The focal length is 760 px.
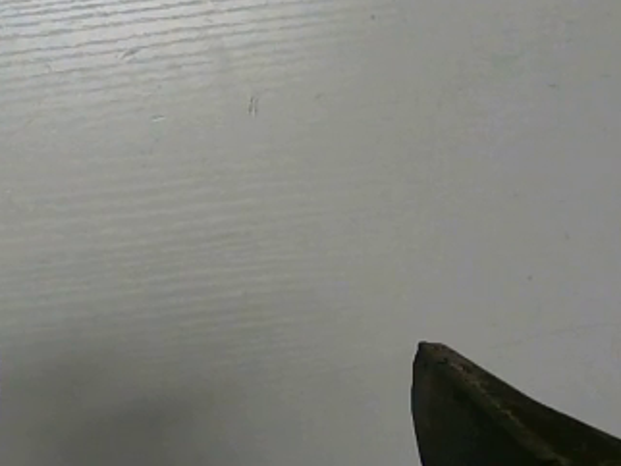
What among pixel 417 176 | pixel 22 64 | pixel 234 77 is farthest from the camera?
pixel 417 176

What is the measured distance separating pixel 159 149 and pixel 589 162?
179 mm

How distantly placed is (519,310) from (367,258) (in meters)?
0.072

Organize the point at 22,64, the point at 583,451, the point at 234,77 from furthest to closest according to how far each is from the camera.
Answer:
the point at 234,77 > the point at 22,64 > the point at 583,451

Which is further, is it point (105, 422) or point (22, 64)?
point (105, 422)

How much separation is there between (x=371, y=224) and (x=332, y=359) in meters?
0.057

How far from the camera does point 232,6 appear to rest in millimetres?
284

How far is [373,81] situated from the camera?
0.991 ft

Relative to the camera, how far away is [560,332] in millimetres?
337

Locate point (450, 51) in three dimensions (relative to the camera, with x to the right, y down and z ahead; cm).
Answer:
(5.4, -7.1, 30.9)

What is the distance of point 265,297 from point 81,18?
0.411 feet

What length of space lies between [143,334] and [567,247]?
18.1 cm

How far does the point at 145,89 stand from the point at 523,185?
0.159 m

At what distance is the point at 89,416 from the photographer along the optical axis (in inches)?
11.27

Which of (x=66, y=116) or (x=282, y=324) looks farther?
(x=282, y=324)

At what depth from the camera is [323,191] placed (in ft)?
0.990

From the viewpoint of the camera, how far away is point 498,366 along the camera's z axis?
33.1 centimetres

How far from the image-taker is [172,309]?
29.0cm

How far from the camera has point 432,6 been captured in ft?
1.001

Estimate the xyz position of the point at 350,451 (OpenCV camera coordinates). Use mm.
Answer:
(16, 92, 317)

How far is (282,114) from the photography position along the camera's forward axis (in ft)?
0.964

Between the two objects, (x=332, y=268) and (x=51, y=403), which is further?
(x=332, y=268)

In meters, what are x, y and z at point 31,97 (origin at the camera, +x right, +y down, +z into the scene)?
(-0.101, -0.049, 0.268)
